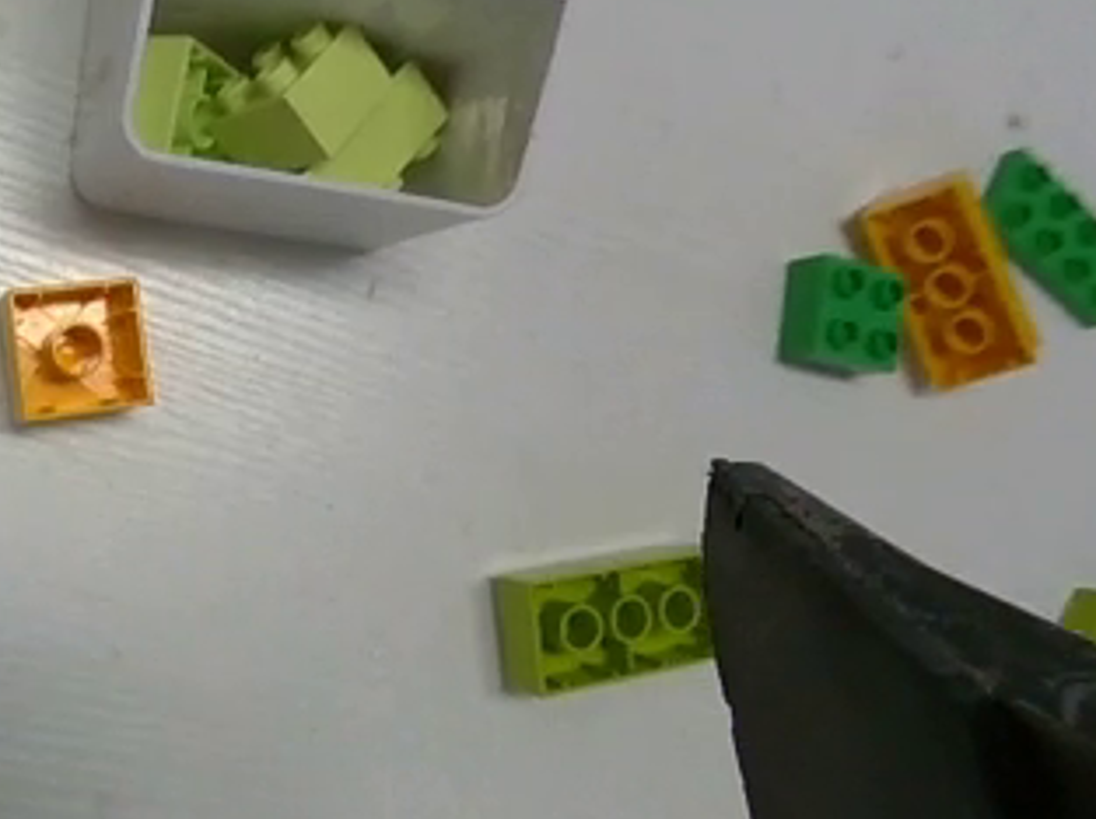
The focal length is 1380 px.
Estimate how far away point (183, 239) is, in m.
0.365
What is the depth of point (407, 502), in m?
0.383
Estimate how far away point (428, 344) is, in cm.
39.0
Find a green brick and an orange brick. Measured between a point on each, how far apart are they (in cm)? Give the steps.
Green brick: pixel (1059, 236), depth: about 46.8 cm
Orange brick: pixel (971, 330), depth: about 43.9 cm
Offset in the image plane: about 5.4 cm
Depth offset = 46.8 - 43.9 = 2.9 cm
Distance = sqrt(offset in the image plane^2 + depth offset^2) = sqrt(5.4^2 + 2.9^2) = 6.1 cm
